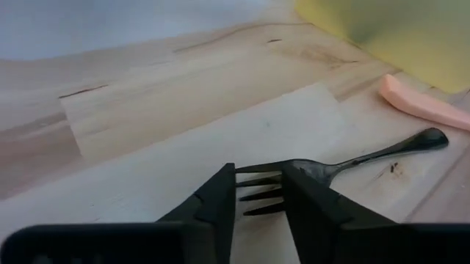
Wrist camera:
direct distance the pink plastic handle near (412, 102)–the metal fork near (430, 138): 2.8 cm.
